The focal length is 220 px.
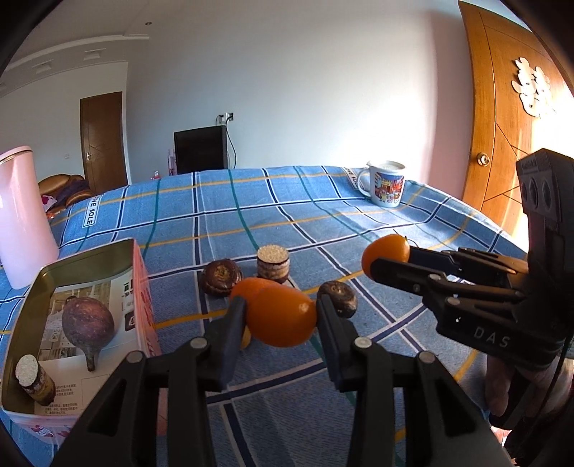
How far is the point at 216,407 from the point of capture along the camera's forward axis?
10.7 centimetres

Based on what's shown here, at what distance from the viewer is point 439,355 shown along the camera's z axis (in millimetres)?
134

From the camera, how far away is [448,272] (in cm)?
13.0

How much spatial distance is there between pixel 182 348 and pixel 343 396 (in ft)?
0.362

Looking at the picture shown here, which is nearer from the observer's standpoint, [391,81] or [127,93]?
[391,81]

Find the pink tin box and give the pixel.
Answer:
(143,297)

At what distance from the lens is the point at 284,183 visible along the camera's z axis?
45.8cm

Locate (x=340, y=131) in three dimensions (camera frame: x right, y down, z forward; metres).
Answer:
(0.347, -0.667, 1.122)

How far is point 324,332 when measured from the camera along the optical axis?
0.305ft

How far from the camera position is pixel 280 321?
0.104m

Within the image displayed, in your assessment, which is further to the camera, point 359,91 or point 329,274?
point 359,91

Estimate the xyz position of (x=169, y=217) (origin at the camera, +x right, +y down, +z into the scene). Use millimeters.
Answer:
(-197, -50, 351)

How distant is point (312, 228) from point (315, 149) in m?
1.100

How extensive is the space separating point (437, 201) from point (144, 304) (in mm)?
554

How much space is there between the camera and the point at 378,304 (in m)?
0.196

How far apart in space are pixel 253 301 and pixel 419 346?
149 mm

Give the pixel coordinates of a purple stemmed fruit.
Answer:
[87,325]

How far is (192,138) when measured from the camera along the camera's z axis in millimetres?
1630

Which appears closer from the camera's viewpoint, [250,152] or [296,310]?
[296,310]

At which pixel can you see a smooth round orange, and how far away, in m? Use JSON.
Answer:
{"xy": [283, 316], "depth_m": 0.104}
